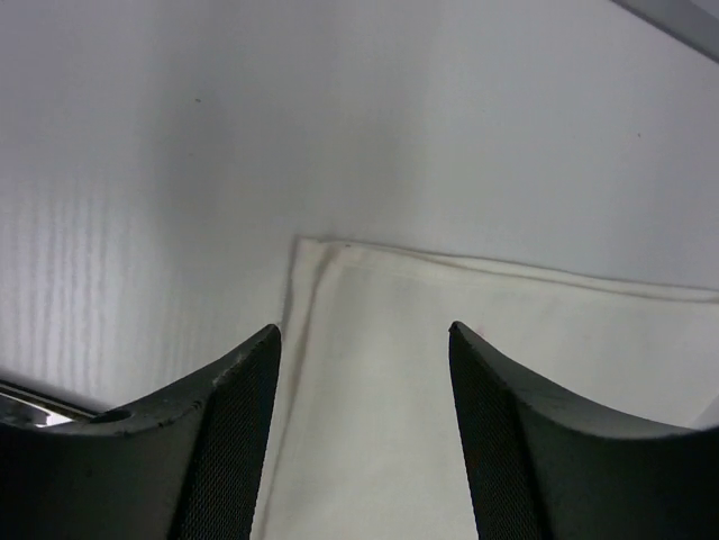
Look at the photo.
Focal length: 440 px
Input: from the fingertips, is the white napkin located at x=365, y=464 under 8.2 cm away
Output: nope
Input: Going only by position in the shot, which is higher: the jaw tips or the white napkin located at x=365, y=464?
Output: the jaw tips
